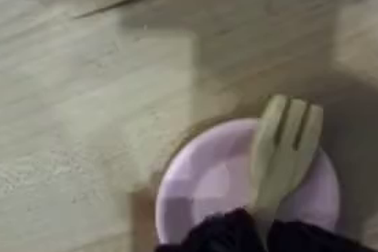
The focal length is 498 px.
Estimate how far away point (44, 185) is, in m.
0.213
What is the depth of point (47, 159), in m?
0.210
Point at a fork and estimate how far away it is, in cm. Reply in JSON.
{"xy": [284, 148], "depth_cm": 19.9}
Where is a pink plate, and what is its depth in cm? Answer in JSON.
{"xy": [203, 185], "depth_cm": 21.4}
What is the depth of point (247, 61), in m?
0.205
